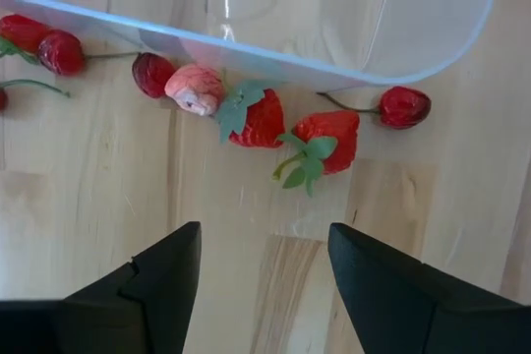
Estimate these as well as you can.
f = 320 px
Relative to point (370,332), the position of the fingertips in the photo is higher.
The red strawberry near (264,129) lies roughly 60 millimetres from the fingertips.
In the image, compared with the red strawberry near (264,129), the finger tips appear lower.
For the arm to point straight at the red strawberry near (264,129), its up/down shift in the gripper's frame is 26 millimetres up.
